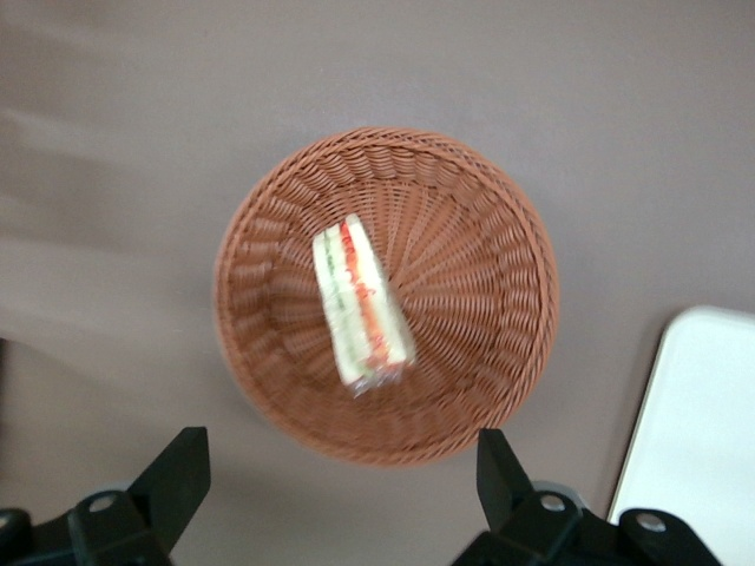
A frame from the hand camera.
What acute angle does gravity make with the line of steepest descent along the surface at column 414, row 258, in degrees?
87°
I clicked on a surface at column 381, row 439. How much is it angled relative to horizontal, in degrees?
54°
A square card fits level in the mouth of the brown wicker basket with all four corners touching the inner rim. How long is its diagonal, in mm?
272 millimeters
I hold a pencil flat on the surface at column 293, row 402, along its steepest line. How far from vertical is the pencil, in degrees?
34°
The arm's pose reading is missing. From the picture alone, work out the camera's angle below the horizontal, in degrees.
82°
